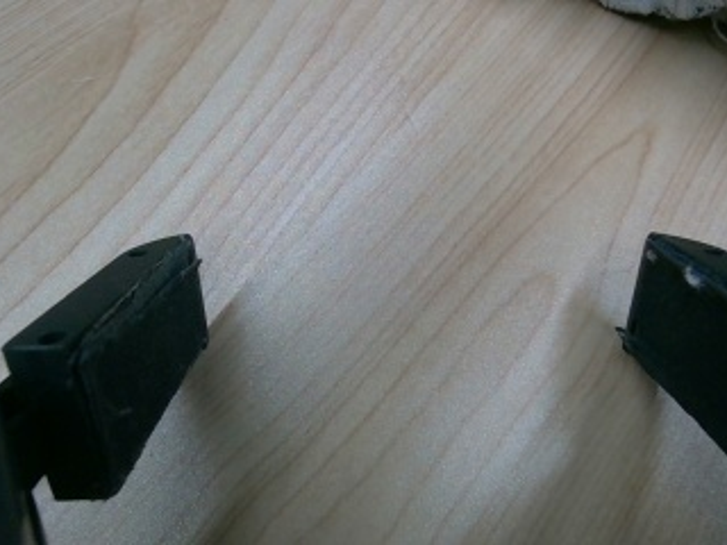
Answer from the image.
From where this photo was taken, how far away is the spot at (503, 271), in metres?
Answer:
approx. 0.103 metres
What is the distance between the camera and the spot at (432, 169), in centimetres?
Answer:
approx. 11.4 centimetres
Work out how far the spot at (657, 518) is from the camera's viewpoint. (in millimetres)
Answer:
approx. 83 millimetres
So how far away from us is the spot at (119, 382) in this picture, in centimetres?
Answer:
approx. 6.5 centimetres
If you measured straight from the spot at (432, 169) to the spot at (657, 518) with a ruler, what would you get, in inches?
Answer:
approx. 3.2 inches
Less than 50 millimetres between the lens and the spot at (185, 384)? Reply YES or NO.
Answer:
NO
